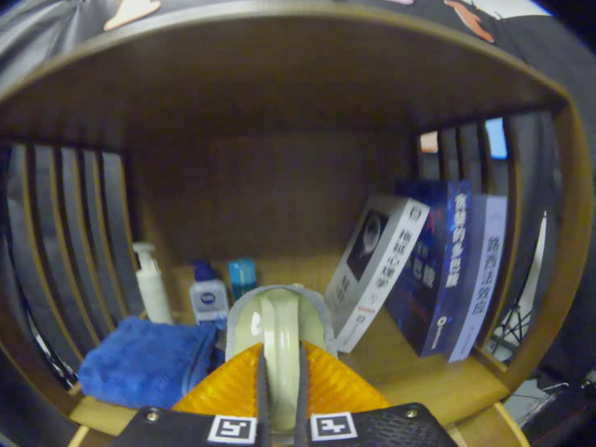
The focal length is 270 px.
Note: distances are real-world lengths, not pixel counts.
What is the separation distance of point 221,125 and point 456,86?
0.30m

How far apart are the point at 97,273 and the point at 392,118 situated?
488 millimetres

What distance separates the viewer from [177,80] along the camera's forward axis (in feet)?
0.56

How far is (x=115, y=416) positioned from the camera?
165mm

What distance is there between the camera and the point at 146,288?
364 mm

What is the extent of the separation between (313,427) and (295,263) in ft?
1.39

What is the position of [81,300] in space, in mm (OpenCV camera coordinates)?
(-273, 106, 240)

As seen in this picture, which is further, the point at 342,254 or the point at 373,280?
the point at 342,254

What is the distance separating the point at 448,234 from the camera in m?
0.27

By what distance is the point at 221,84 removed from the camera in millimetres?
196

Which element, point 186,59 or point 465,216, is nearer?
point 186,59

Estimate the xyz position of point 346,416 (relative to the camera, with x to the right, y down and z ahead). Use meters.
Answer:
(0.016, 0.066, 0.059)

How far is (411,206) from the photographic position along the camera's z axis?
300 millimetres

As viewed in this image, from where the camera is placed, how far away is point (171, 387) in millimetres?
194

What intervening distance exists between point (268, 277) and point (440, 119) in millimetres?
415

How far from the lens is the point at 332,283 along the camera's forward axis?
1.505 feet

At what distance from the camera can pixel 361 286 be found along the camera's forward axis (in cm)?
33.1

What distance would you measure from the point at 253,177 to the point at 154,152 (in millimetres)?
194

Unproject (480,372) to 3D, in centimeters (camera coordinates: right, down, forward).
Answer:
(25.0, 21.7, 23.4)

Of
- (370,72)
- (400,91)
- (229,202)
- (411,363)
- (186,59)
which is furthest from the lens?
(229,202)

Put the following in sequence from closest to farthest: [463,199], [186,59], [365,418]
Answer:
[365,418] < [186,59] < [463,199]

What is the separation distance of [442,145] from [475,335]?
32.3 centimetres

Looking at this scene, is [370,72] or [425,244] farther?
[425,244]
